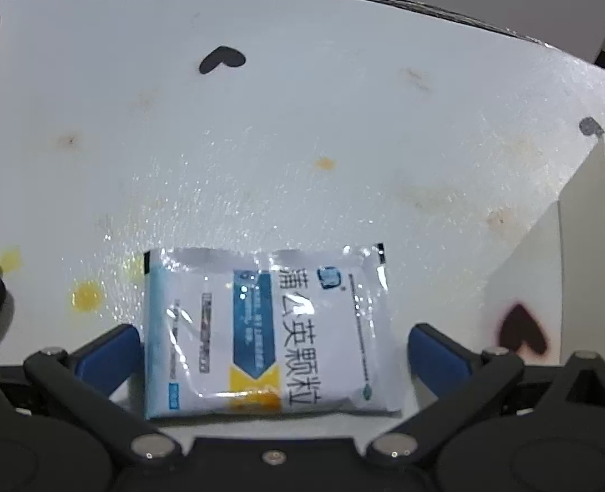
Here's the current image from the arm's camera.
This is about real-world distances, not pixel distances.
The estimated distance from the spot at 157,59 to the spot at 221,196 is 0.123 metres.
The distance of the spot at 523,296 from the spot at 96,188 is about 0.209 metres.
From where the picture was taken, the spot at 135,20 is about 0.259 metres away.
